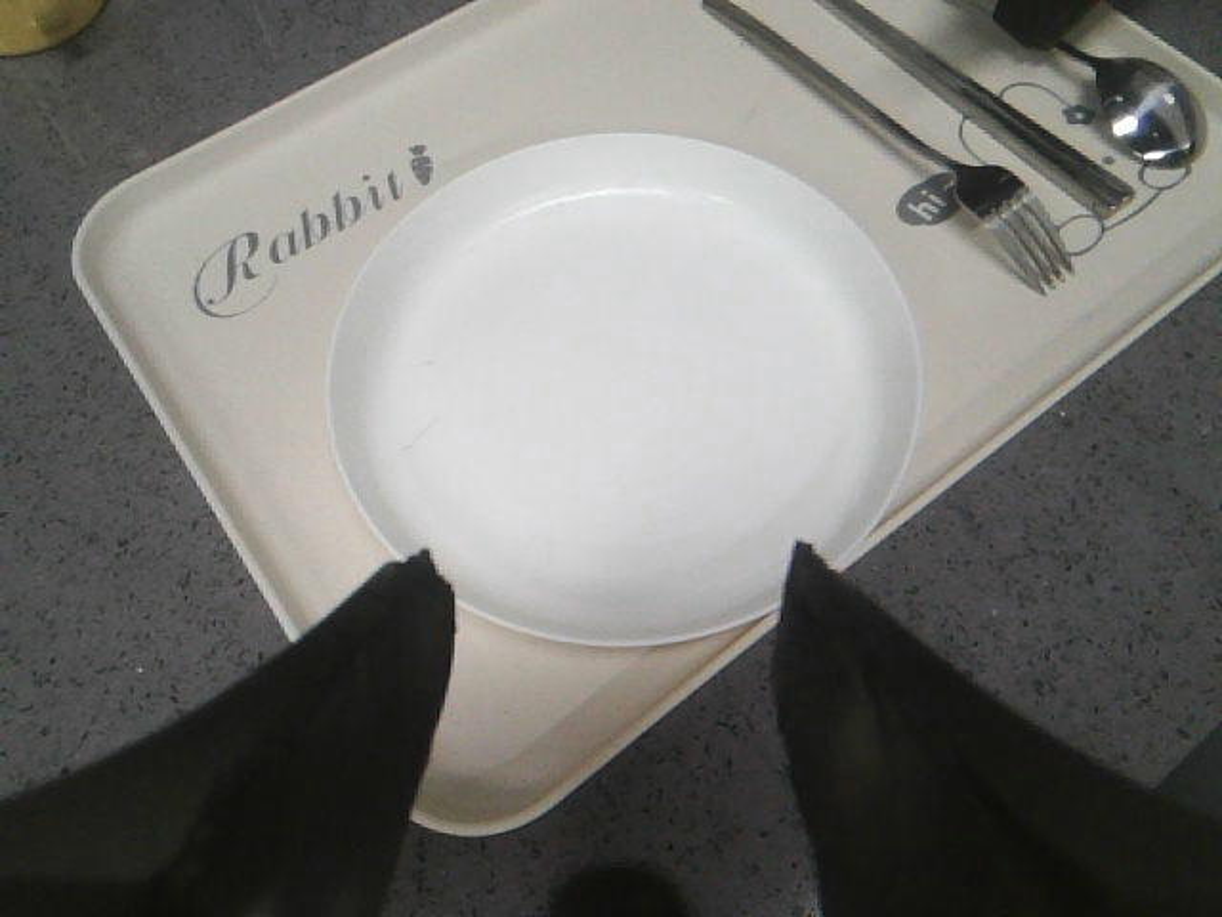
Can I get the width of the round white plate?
7.1 inches
